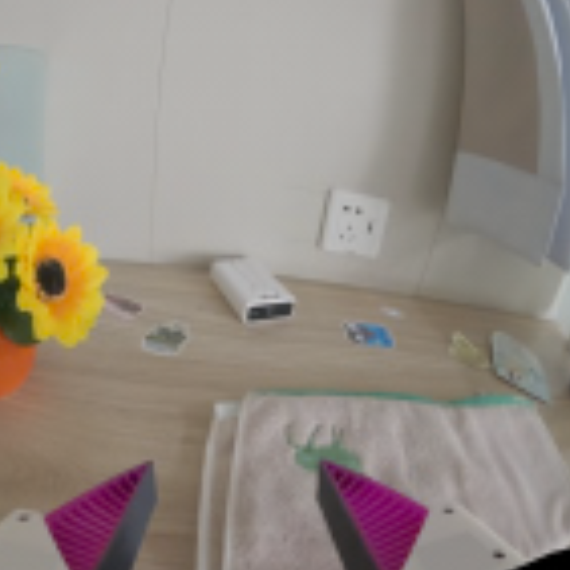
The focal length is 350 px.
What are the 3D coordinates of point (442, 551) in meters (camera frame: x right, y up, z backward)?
(0.047, -0.070, -0.069)

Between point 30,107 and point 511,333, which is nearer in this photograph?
point 30,107

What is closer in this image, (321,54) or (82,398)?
(82,398)

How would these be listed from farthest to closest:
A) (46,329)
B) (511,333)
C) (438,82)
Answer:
(511,333) > (438,82) > (46,329)

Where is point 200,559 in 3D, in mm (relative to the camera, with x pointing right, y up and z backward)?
(-45, -158, -155)

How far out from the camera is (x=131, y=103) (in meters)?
0.376

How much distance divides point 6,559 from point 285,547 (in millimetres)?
156

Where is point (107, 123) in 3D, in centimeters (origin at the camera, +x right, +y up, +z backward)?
(-21.8, 21.9, -38.2)

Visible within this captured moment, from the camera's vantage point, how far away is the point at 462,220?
411mm

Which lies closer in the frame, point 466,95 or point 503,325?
point 466,95

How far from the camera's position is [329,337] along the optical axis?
396 mm

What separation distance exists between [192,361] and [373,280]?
320 millimetres

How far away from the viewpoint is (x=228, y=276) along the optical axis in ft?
1.393

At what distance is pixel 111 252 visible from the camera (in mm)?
465

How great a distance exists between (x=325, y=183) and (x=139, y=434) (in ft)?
1.223

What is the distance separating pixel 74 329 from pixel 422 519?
0.187 metres

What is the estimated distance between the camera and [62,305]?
0.167m

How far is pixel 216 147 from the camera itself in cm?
42.0

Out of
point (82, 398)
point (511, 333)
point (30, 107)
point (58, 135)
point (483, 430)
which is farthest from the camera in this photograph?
point (511, 333)

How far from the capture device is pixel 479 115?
358mm

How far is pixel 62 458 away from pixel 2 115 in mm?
377

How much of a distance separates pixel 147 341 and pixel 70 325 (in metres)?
0.172

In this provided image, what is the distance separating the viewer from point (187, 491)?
200 mm
